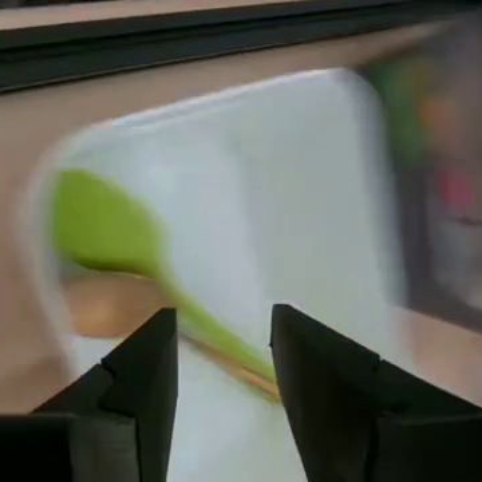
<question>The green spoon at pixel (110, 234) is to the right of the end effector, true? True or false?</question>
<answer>False.</answer>
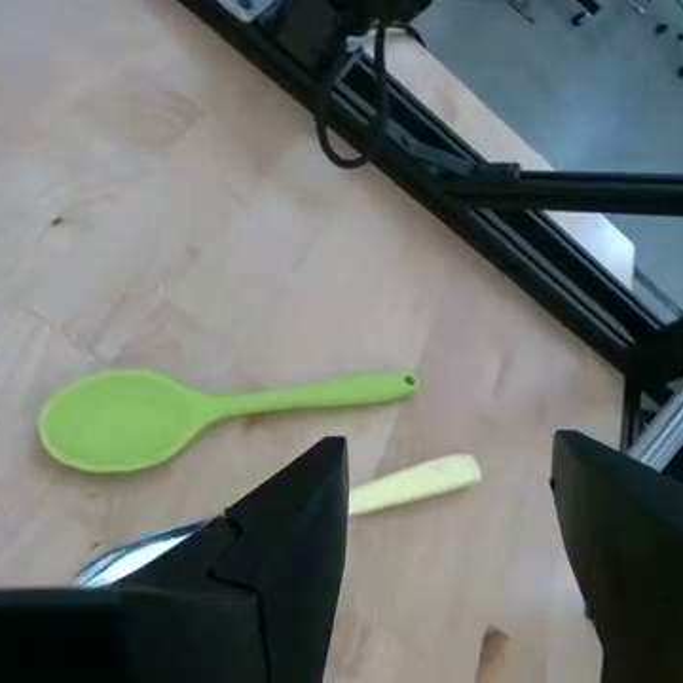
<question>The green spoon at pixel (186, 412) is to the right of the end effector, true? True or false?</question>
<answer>False.</answer>
